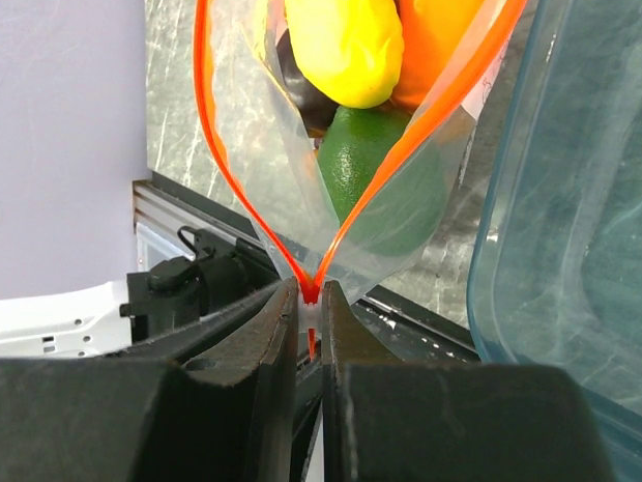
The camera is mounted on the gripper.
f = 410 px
the point at x=388, y=471 camera range - 2.9cm
real distance the point at x=333, y=124 to the point at x=157, y=39 - 46.6cm
estimated 3D distance, the point at x=382, y=143 to the point at x=623, y=153 - 15.2cm
farther item, the point at x=177, y=448 vs the point at x=157, y=39 - The point at x=157, y=39
distance from the point at x=388, y=471 to the point at x=181, y=142 - 58.2cm
